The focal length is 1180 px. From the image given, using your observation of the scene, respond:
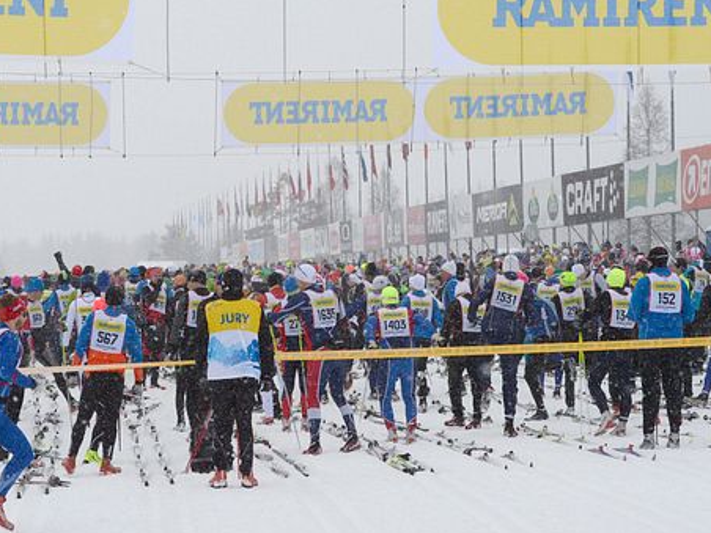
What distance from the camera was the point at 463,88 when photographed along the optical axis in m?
27.3

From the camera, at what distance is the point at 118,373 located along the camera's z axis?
38.3 ft

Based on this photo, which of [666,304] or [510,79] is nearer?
[666,304]

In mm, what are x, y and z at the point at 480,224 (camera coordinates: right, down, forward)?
(4631, -1578, 44397)

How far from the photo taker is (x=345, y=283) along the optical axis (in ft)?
65.6

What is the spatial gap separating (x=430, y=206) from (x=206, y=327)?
3934 centimetres

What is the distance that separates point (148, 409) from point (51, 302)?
2.35m

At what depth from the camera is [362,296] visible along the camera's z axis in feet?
56.9

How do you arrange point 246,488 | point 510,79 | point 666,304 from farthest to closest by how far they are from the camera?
point 510,79, point 666,304, point 246,488

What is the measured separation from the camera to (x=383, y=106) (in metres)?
27.7

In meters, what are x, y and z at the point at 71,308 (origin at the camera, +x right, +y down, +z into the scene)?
(-3.25, 0.49, 13.34)

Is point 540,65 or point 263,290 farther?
point 540,65

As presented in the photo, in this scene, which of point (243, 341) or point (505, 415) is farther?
point (505, 415)

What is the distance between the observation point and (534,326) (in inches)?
601

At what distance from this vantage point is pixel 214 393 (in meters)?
10.6

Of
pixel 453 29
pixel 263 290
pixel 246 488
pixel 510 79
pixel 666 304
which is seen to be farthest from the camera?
pixel 510 79

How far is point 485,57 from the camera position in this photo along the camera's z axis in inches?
907

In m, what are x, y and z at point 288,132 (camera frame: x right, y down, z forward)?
(-1.54, -3.08, 27.15)

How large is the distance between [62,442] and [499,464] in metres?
5.40

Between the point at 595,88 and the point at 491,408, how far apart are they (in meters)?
12.7

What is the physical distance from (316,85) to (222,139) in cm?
256

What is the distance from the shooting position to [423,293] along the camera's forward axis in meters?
14.4

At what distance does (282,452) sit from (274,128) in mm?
15147
